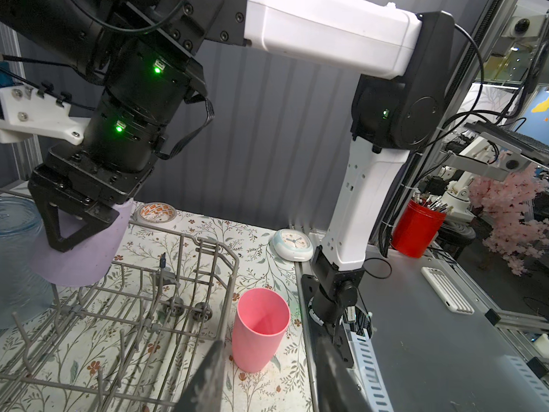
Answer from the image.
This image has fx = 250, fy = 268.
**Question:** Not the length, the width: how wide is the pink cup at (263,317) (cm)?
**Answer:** approximately 6.8 cm

